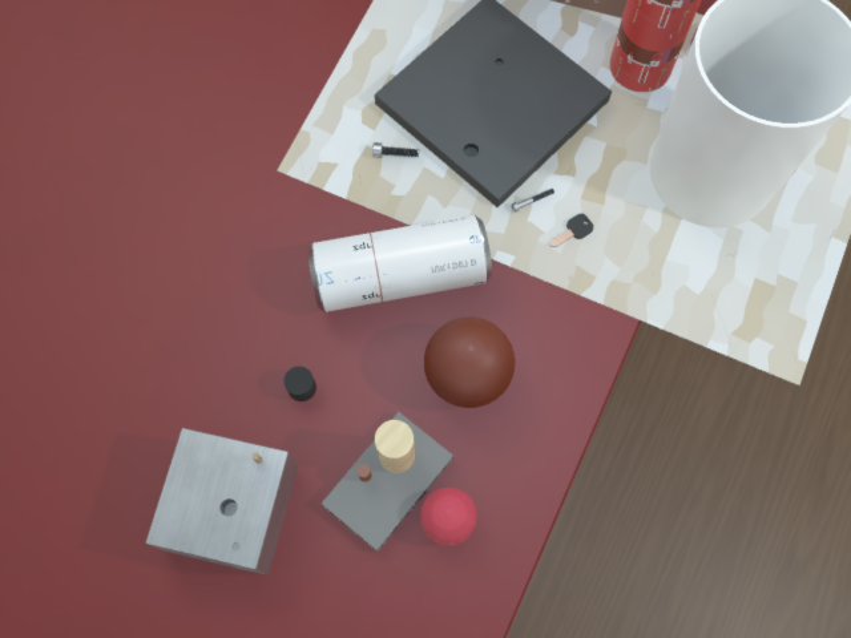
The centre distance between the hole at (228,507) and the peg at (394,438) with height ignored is 12 centimeters.
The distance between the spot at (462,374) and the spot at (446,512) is 10 centimeters.
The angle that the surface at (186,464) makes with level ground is 0 deg.
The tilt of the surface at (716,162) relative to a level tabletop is 88 deg.
